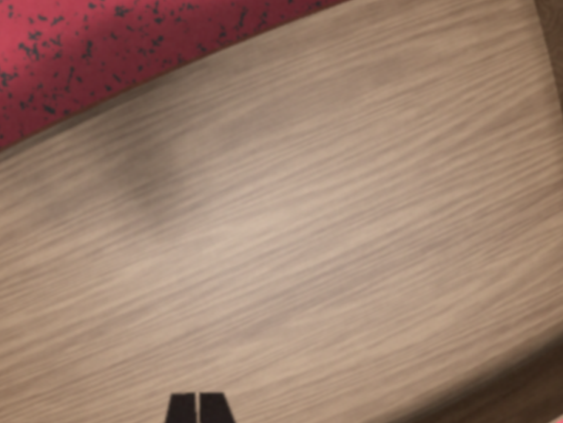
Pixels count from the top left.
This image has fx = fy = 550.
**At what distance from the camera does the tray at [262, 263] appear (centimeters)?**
approx. 21.1 cm

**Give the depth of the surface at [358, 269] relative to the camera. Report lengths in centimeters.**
approx. 22.0 cm

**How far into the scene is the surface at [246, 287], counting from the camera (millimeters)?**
approx. 212 mm

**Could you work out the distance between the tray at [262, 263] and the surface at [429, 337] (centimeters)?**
approx. 8.6 cm

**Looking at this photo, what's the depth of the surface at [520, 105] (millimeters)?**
approx. 216 mm

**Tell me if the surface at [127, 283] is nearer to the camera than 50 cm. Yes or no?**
yes

